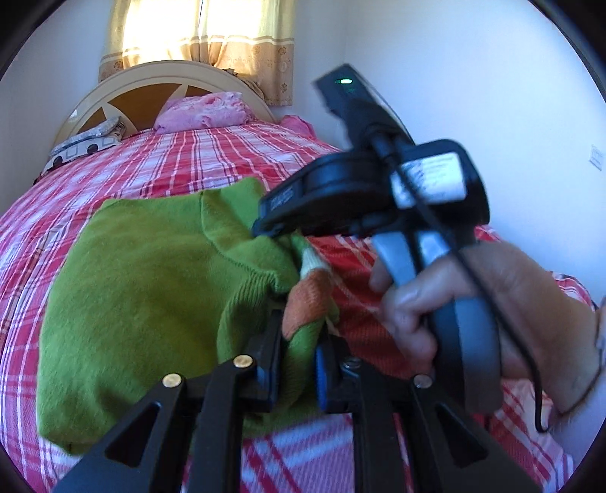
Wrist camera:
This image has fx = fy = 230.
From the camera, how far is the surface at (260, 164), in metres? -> I'd say 0.49 m.
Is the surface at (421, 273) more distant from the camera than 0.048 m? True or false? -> true
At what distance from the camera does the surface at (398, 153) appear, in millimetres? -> I'd say 94 mm.
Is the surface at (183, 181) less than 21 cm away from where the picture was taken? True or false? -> false
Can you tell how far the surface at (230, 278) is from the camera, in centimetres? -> Approximately 15 cm.
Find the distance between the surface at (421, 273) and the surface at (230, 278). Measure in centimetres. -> They're about 12 cm apart.
